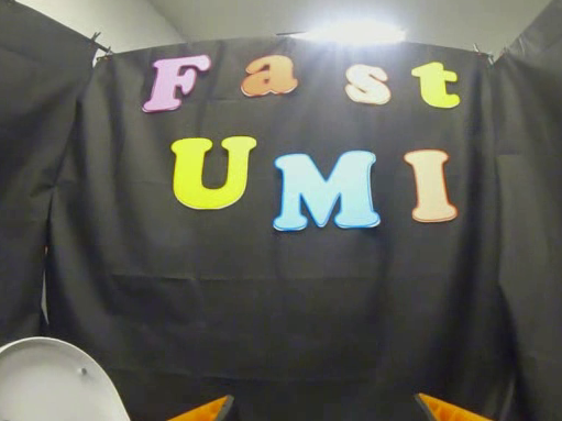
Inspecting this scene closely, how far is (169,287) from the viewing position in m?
1.157

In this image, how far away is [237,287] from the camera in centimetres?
114.3

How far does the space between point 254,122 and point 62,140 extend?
857 mm

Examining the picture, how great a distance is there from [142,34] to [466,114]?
2.291m

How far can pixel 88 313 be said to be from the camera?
1.120 m

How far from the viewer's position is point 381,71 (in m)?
1.367

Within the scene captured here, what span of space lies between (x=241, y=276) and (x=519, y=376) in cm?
97.1

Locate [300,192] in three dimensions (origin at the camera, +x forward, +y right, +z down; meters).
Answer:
(1.221, 0.067, -0.070)

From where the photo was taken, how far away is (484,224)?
106.3 centimetres

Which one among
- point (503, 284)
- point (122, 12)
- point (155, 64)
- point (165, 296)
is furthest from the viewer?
point (122, 12)

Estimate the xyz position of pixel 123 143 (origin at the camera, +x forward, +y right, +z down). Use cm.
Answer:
(131.9, -64.5, -32.0)

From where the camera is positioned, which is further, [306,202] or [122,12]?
[122,12]

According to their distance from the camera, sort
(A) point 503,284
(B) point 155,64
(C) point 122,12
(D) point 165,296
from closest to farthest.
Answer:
(A) point 503,284 → (D) point 165,296 → (B) point 155,64 → (C) point 122,12

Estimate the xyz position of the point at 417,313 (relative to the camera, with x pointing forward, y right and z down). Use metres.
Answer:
(1.044, 0.437, 0.383)

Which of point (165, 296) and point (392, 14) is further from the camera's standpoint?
point (392, 14)

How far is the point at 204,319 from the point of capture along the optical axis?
1120 millimetres

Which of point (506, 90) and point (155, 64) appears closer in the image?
point (506, 90)

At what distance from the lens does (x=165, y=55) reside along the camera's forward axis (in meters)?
1.497

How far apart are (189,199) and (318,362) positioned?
0.782 m

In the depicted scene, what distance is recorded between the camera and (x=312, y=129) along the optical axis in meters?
1.302

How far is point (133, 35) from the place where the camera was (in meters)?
2.057

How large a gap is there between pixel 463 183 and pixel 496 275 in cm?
39.6

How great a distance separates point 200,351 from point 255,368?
19.9 centimetres
